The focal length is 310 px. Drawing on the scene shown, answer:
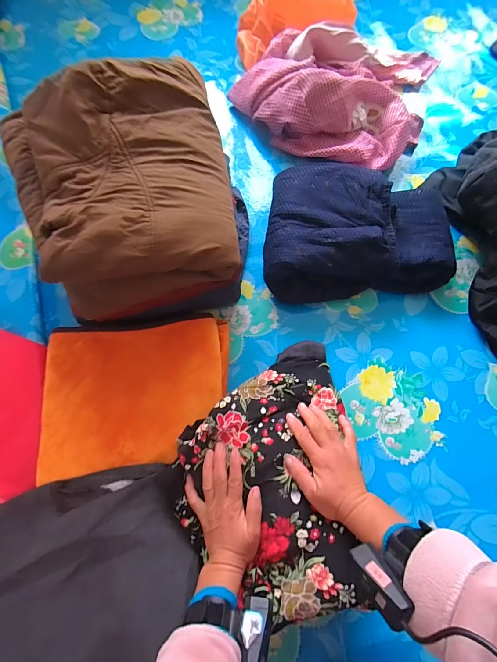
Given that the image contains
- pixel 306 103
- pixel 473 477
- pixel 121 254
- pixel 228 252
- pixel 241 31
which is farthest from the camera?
pixel 241 31

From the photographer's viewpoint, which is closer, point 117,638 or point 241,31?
point 117,638

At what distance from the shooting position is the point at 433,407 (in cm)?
58.3

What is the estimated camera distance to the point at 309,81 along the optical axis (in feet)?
2.219

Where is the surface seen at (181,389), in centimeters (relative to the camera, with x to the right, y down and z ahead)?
(-11.8, 10.3, 55.2)

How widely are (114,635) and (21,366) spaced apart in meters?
0.447

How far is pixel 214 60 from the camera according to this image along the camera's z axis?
2.822ft

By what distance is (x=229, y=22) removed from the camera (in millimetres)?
900

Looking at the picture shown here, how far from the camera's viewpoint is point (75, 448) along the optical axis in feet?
1.644

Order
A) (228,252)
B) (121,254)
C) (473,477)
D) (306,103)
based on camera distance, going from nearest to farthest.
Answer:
(121,254)
(228,252)
(473,477)
(306,103)

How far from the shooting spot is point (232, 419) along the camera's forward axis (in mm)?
479

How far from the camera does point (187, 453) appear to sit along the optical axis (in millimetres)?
463

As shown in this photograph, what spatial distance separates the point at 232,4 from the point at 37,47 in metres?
0.570

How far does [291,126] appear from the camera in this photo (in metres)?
0.713

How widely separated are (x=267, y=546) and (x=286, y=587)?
5.1 centimetres

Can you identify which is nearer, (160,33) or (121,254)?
(121,254)

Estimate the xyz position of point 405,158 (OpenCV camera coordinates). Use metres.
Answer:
(0.384, -0.422, 0.768)

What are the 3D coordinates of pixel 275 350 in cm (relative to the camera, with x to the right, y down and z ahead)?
(5.2, 3.8, 61.9)

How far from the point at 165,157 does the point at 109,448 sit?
1.491ft

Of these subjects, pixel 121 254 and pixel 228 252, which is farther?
pixel 228 252

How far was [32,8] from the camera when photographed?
91.5cm

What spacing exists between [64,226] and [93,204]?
4.8 cm

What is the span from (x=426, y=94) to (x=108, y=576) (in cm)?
124.4
